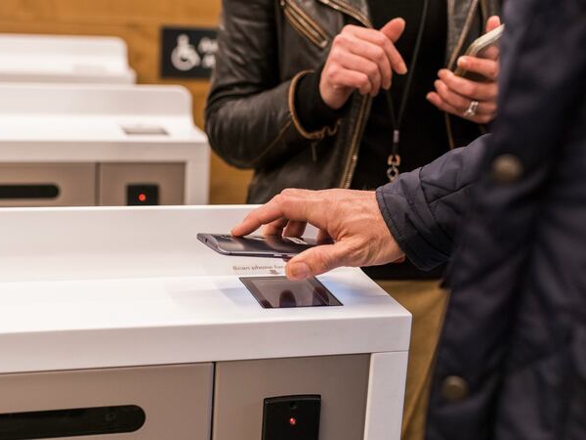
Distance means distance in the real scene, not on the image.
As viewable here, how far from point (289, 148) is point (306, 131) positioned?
0.14 feet

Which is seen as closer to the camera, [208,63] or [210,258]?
[210,258]

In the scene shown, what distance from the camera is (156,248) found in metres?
0.94

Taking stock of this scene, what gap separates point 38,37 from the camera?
2289 mm

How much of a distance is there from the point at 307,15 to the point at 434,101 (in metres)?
0.18

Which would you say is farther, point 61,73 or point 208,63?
point 208,63

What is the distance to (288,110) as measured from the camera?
3.67ft

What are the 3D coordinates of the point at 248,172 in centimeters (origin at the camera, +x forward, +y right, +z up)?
(242, -11, 12)

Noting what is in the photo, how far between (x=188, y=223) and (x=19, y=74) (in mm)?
1132

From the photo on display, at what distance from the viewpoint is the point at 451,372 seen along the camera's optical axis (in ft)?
1.93

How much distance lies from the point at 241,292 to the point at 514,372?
0.34 m

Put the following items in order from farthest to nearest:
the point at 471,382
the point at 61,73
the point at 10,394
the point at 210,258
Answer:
the point at 61,73
the point at 210,258
the point at 10,394
the point at 471,382

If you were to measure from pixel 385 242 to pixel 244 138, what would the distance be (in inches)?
14.7

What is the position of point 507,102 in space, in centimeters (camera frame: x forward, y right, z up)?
(55, 12, 7)

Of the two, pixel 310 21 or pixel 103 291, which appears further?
pixel 310 21

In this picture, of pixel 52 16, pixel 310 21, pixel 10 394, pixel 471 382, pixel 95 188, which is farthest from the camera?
pixel 52 16

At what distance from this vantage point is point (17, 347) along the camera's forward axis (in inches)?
29.0

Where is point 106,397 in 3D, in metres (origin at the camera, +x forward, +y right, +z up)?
(0.77, -0.15, -0.14)

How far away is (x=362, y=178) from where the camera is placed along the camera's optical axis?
1.12 meters

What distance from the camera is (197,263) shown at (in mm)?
940

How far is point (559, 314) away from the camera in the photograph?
555 millimetres

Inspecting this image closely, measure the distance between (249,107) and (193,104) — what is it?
131cm

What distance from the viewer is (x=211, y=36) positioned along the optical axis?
246 centimetres
